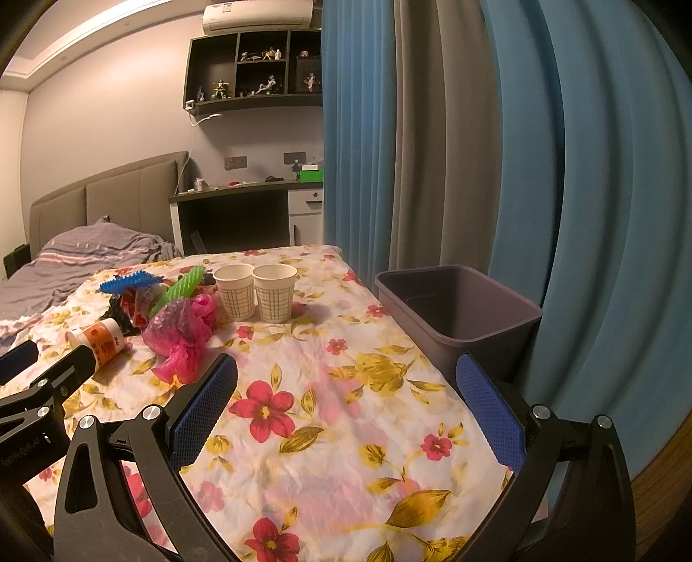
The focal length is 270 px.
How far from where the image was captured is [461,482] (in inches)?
6.31

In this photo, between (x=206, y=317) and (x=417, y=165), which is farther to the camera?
(x=417, y=165)

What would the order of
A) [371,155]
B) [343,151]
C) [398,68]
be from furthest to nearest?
1. [343,151]
2. [371,155]
3. [398,68]

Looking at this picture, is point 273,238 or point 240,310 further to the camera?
point 273,238

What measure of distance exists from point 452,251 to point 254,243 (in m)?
1.393

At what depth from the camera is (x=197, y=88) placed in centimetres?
129.9

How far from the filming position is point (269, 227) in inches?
62.21

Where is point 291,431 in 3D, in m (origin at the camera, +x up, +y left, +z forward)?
(-0.138, 0.050, 0.220)

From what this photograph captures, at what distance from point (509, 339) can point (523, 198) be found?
229 mm

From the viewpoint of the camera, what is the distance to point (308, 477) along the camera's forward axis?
0.174 metres

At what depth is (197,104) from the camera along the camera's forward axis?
4.070 feet

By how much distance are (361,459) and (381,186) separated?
63.7 centimetres

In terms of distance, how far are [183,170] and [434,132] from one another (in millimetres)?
1718

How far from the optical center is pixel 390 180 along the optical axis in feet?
2.143

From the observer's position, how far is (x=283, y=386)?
274mm

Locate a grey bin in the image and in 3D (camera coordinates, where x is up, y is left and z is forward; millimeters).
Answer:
(459, 311), at (-60, -248, 543)

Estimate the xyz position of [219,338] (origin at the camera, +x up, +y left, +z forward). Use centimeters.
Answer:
(-7.9, 18.0, 35.0)

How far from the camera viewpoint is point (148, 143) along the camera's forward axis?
1420 mm
